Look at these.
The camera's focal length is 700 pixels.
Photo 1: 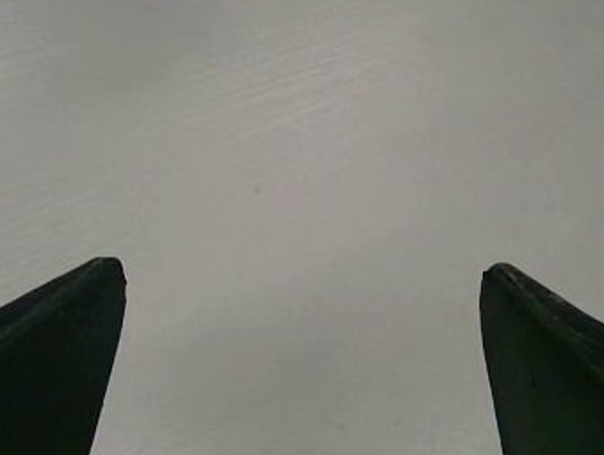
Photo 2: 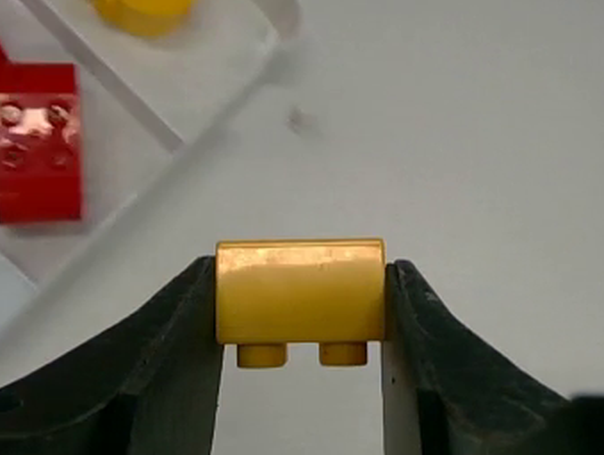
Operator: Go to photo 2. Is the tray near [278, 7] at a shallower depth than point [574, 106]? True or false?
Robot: true
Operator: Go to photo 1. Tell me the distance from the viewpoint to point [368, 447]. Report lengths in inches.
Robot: 15.7 in
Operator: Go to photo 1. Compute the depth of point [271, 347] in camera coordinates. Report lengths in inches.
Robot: 14.8 in
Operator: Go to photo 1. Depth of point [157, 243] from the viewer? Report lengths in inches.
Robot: 13.9 in
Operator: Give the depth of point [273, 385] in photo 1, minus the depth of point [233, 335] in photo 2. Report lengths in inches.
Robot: 9.8 in
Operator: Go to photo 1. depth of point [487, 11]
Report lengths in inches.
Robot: 16.4 in
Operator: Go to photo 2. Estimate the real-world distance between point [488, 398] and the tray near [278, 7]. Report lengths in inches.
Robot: 10.4 in
